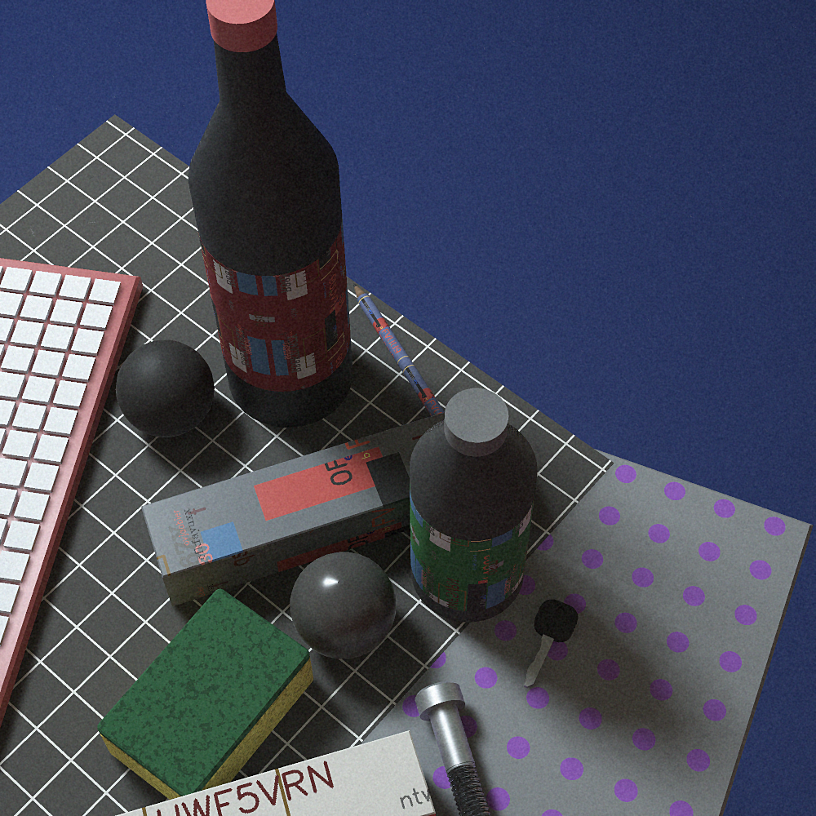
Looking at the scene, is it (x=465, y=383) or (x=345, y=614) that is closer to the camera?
(x=345, y=614)

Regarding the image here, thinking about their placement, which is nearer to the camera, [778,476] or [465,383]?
[465,383]

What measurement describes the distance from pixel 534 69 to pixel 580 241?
0.940 feet

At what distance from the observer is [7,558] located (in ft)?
2.740

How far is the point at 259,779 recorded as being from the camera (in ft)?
2.430

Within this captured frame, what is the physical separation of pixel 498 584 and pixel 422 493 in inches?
3.52

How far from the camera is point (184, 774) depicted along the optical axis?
2.457 feet

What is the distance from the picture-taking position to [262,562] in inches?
32.71

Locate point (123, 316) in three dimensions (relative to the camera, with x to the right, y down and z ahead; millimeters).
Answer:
(-174, -56, 925)

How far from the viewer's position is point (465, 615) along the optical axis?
824 millimetres

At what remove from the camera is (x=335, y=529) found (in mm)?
829

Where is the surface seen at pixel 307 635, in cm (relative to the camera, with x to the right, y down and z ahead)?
(-5.3, 11.9, 78.9)

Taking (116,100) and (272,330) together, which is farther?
(116,100)

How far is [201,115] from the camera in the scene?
1935 mm

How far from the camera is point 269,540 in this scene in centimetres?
81.6

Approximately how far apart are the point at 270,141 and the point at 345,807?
323 mm

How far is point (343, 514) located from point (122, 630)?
138mm
